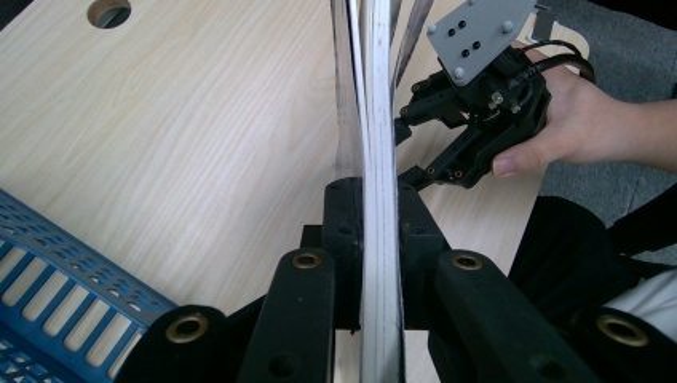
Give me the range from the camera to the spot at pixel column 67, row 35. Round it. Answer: 0.39 m
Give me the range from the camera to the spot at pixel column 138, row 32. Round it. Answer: 0.40 m
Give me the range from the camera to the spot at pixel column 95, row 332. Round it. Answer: 0.30 m
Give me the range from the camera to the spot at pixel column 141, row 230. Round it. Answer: 0.33 m
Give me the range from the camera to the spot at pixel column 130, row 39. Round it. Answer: 0.39 m
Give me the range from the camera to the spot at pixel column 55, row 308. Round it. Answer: 0.30 m
